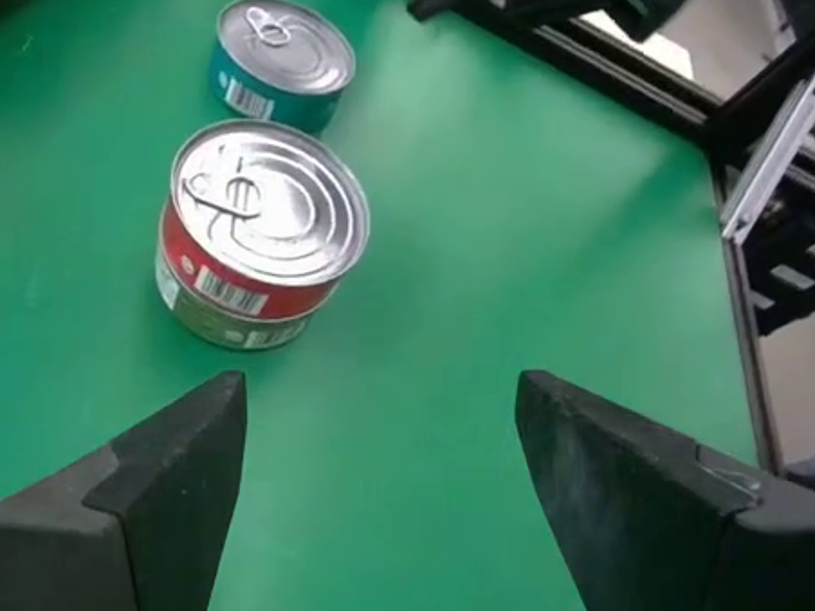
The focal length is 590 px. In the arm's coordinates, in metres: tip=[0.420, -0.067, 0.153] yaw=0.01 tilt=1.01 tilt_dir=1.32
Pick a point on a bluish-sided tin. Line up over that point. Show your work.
Bluish-sided tin: pixel (283, 54)
Going straight down, the gripper lands at: (212, 548)
Gap right in the picture ≈ 0.003 m
Gap up in the picture ≈ 0.265 m
Picture right, in the arm's axes = (cos(yaw), sin(yaw)) = (cos(0.01), sin(0.01)) = (1.000, 0.010)
Picture up, in the arm's axes = (-sin(yaw), cos(yaw)) = (-0.010, 1.000)
Move = gap right × picture right + gap up × picture up = 0.003 × (1.000, 0.010) + 0.265 × (-0.010, 1.000) = (0.000, 0.265) m
New position = tip + move = (0.420, -0.067) + (0.000, 0.265) = (0.420, 0.198) m
Distance to move = √(0.000² + 0.265²) = 0.265 m
Already lined up (within 0.02 m)? 0.265 ≥ 0.02, so no
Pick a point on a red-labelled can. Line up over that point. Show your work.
Red-labelled can: pixel (267, 213)
Going straight down, the gripper lands at: (212, 548)
Gap right in the picture ≈ -0.005 m (measured parallel to the ground, though from here the point appears right of the landing spot)
Gap up in the picture ≈ 0.118 m
Picture right, in the arm's axes = (cos(yaw), sin(yaw)) = (cos(0.01), sin(0.01)) = (1.000, 0.010)
Picture up, in the arm's axes = (-sin(yaw), cos(yaw)) = (-0.010, 1.000)
Move = gap right × picture right + gap up × picture up = -0.005 × (1.000, 0.010) + 0.118 × (-0.010, 1.000) = (-0.006, 0.118) m
New position = tip + move = (0.420, -0.067) + (-0.006, 0.118) = (0.414, 0.051) m
Distance to move = √((-0.006)² + 0.118²) = 0.118 m
Already lined up (within 0.02 m)? 0.118 ≥ 0.02, so no
